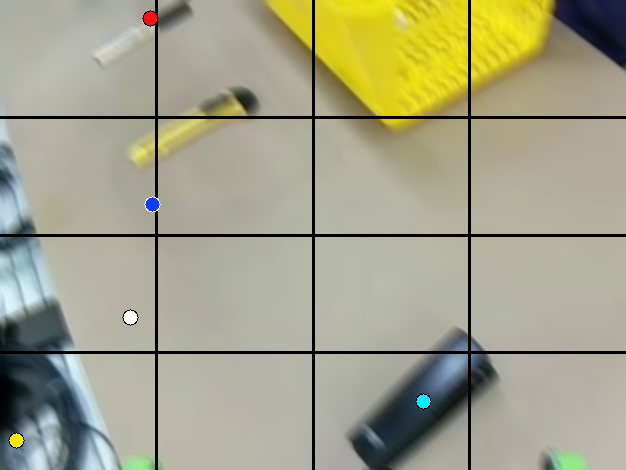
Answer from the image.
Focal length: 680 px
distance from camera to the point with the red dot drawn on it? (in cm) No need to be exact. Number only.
85

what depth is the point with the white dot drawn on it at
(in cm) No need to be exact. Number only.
60

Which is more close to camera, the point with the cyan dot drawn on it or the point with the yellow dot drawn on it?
point with the cyan dot drawn on it

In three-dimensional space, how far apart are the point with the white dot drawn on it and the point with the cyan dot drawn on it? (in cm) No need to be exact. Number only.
29

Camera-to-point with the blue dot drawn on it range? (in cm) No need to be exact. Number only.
67

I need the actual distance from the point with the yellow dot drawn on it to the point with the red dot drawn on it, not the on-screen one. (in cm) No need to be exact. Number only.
55

